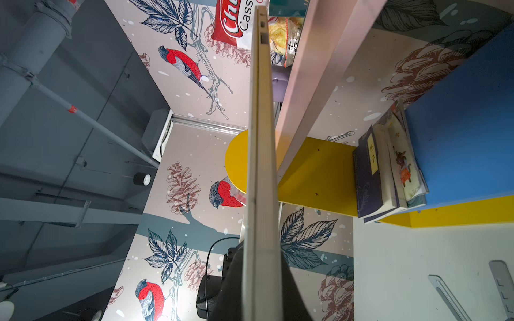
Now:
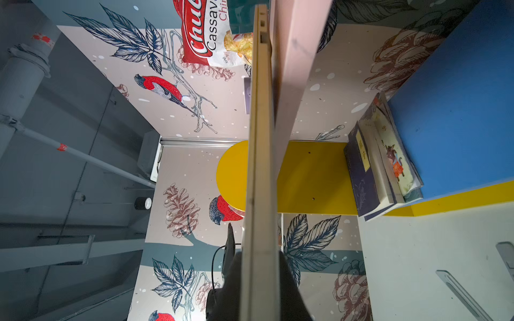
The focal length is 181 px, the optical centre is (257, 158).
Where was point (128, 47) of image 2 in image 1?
[158, 17]
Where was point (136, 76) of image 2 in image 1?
[161, 48]
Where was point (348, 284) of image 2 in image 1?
[334, 286]
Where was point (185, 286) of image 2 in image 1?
[176, 261]
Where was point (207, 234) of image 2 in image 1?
[204, 215]
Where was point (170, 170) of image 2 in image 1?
[176, 148]
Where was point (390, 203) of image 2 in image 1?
[393, 206]
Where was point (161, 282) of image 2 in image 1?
[154, 253]
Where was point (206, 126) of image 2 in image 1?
[218, 110]
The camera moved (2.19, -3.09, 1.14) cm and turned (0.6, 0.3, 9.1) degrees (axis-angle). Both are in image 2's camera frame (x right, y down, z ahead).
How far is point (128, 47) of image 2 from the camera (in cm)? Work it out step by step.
Same point in image 1: (158, 17)
Lens distortion: small, but non-square pixels can throw off triangulation
Estimated depth ≈ 49.9 cm
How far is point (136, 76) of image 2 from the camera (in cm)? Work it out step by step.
Same point in image 1: (161, 48)
Lens distortion: small, but non-square pixels can throw off triangulation
Estimated depth ≈ 58.9 cm
